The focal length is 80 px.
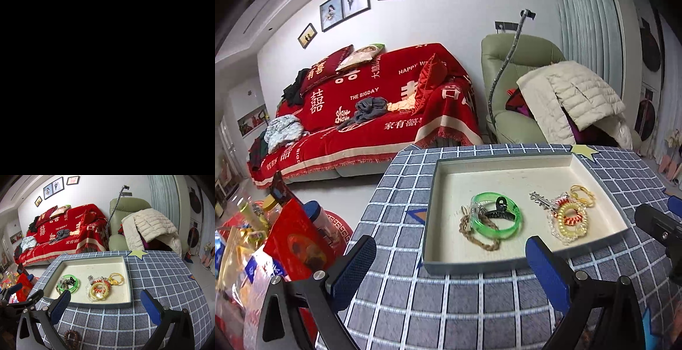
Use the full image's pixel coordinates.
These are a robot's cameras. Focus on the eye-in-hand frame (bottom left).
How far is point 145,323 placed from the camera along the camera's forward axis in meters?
0.149

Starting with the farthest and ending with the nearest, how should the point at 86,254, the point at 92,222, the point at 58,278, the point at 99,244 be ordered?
the point at 92,222 > the point at 99,244 > the point at 86,254 > the point at 58,278

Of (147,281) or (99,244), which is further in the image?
(99,244)

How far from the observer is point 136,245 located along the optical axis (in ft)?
1.892

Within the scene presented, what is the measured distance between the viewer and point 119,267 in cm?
33.1

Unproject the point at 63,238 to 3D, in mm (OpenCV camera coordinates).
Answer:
(-693, -469, 1172)

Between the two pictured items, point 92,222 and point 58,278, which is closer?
point 58,278

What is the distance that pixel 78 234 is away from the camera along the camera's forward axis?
1.172 metres

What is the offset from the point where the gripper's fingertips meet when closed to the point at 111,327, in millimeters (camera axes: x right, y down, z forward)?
(14, 108, 29)

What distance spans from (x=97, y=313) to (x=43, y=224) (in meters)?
2.245

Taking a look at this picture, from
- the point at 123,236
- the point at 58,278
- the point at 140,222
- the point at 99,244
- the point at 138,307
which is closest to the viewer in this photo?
the point at 138,307

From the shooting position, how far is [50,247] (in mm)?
1081

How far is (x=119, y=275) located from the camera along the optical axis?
0.286 metres

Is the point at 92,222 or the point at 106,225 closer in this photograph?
the point at 92,222

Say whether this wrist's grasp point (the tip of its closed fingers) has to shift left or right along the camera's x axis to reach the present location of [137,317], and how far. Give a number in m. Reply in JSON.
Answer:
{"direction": "right", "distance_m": 0.080}

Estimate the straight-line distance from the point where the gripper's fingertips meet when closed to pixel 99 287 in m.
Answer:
0.130

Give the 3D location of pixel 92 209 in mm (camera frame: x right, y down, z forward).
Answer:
(-239, -1046, 1241)

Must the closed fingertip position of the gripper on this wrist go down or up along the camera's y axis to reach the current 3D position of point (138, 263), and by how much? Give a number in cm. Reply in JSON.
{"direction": "up", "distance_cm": 4.9}

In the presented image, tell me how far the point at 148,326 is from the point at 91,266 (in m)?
0.304

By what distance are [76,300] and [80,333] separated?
10.5 centimetres

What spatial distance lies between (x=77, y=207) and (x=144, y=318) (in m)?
1.809

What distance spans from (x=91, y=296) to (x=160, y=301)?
0.207m

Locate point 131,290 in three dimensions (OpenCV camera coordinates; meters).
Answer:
(0.081, 0.071, 0.238)

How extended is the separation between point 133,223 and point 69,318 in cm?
74.0

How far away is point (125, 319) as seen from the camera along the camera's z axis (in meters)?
0.170

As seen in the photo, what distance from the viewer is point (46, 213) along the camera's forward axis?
1241 mm

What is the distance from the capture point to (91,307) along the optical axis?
20.1 cm
